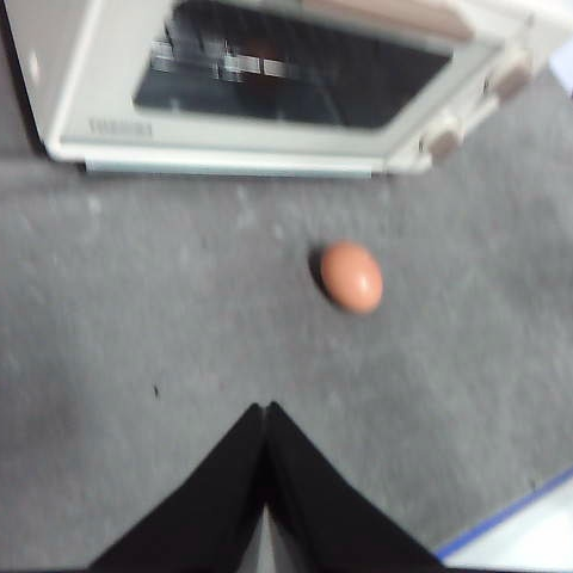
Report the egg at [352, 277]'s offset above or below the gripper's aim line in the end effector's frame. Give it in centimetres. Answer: 7.0 centimetres down
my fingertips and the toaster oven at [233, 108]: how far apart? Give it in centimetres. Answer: 28.2 centimetres
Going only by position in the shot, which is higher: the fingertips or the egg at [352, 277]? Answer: The egg at [352, 277]
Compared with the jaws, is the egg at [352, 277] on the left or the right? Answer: Right
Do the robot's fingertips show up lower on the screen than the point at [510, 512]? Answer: No
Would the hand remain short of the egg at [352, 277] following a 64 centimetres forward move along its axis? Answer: No
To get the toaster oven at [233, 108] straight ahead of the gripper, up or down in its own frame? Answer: Up
